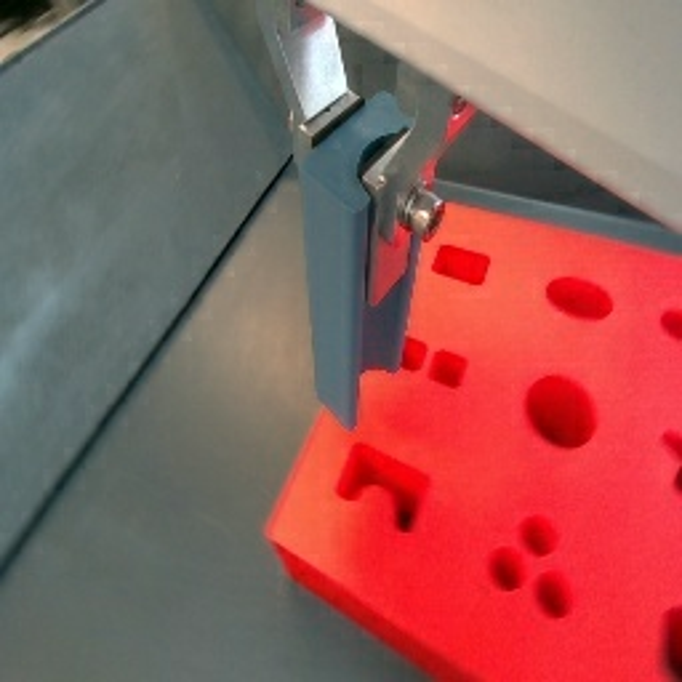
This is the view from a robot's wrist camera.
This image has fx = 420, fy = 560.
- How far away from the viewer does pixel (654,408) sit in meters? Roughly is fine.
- about 0.22 m
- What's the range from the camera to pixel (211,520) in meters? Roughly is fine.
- about 0.28 m
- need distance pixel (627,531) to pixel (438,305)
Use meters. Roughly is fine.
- about 0.14 m
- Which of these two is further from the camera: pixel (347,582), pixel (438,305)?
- pixel (438,305)
